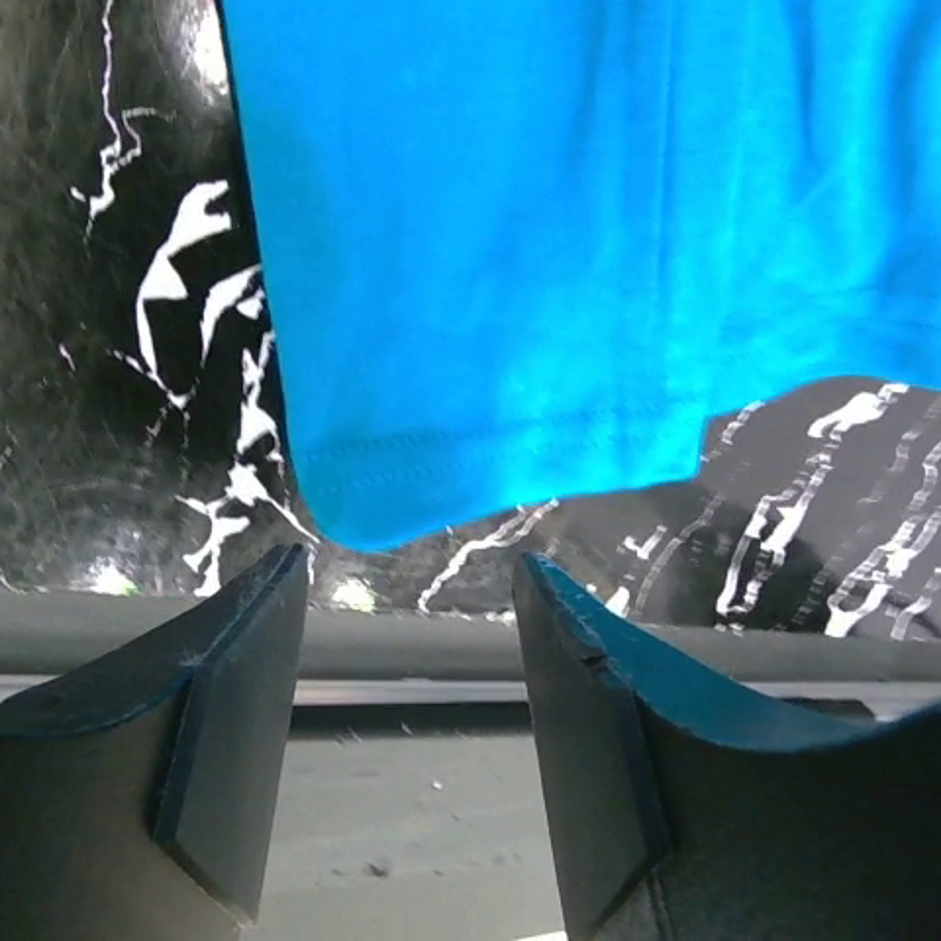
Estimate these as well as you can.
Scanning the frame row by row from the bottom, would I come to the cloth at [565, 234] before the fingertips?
No.

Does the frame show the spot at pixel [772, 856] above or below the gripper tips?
The spot at pixel [772, 856] appears below the gripper tips in the frame.

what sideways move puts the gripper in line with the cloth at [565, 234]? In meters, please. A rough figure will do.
Approximately 0.03 m to the right.

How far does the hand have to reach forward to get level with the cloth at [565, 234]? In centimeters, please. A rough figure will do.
About 4 cm.

